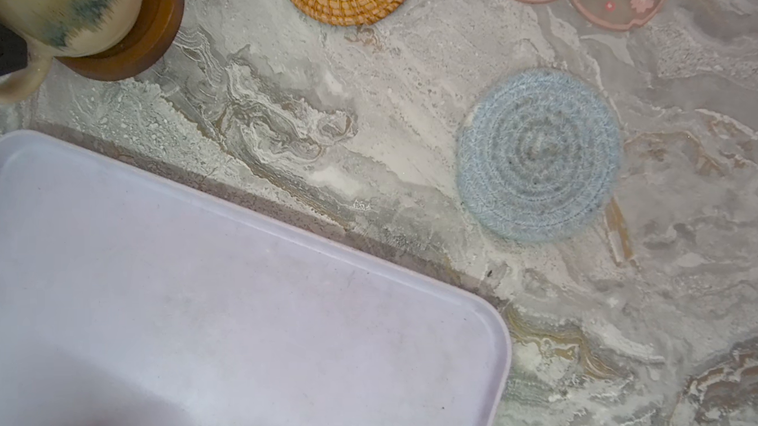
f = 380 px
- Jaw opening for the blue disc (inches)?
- 4 inches.
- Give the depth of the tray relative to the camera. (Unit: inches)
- 10 inches.
